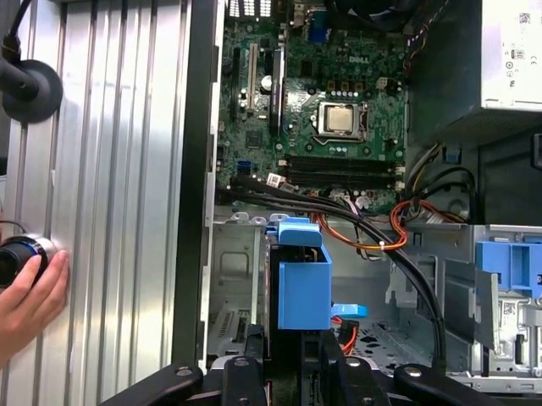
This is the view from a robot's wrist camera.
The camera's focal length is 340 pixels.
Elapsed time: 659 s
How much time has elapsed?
The elapsed time is 659 s.

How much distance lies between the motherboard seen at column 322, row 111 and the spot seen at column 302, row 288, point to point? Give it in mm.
347 millimeters.

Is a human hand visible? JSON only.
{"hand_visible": true}

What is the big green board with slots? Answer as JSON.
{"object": "motherboard"}

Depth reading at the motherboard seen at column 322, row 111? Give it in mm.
428 millimeters.

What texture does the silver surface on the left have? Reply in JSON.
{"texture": "ribbed"}

